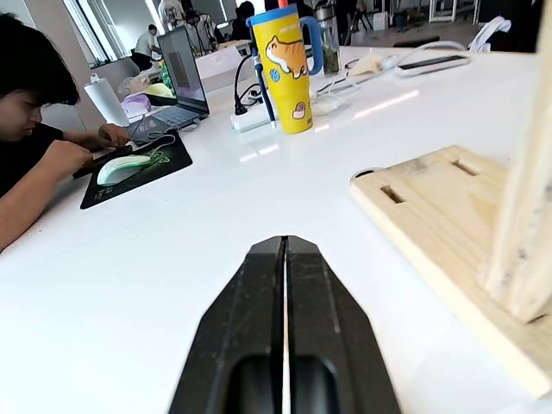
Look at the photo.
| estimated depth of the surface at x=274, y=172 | 435 millimetres. |
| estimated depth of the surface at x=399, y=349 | 181 millimetres. |
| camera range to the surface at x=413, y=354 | 177 millimetres. |
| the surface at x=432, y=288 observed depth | 205 millimetres. |
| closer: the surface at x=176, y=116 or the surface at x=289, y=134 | The surface at x=289, y=134. |
